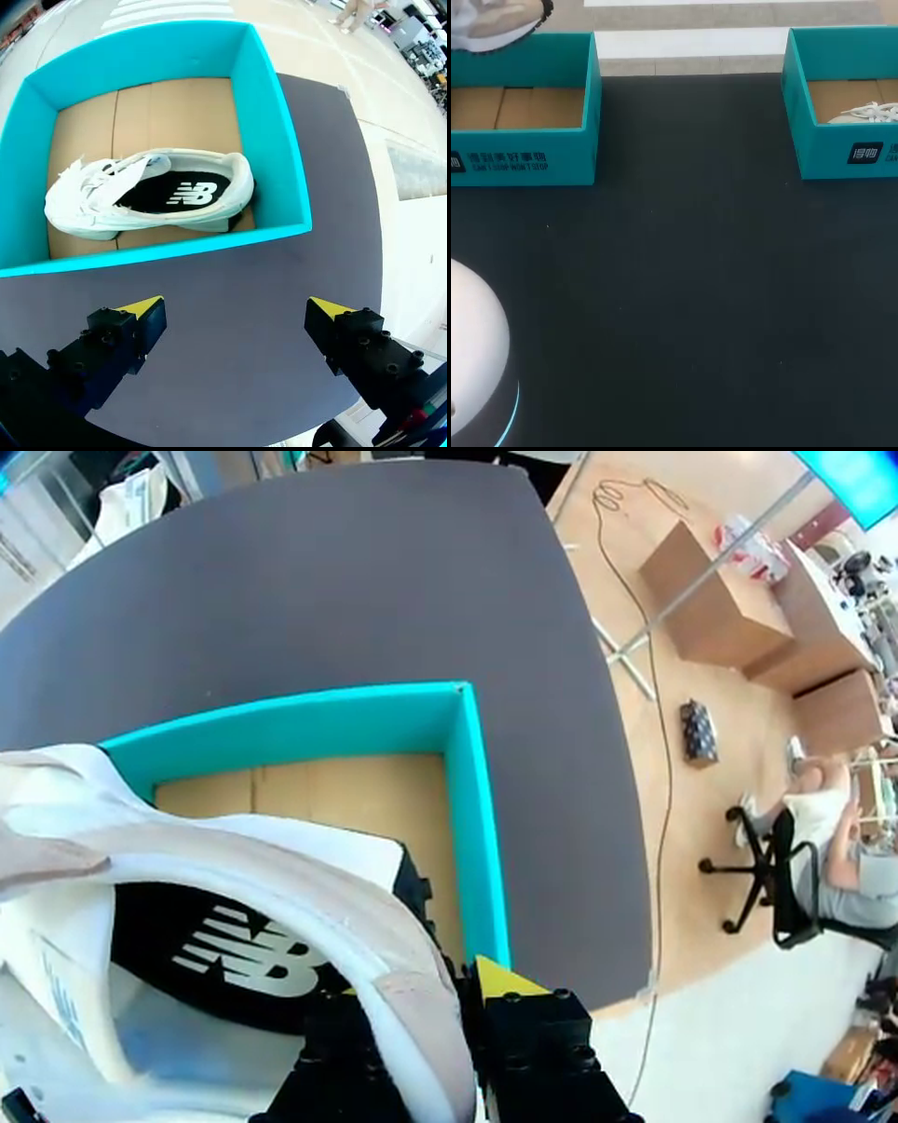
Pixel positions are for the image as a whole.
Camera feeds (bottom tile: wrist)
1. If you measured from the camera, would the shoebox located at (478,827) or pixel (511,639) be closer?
the shoebox located at (478,827)
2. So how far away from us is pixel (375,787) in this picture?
372 millimeters
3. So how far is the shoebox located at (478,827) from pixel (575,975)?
252 millimeters
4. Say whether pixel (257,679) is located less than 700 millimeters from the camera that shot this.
yes
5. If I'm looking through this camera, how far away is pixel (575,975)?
365 millimeters
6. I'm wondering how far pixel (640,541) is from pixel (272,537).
2150 millimeters
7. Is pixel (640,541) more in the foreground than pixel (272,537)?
no
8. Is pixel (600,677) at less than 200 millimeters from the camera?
no
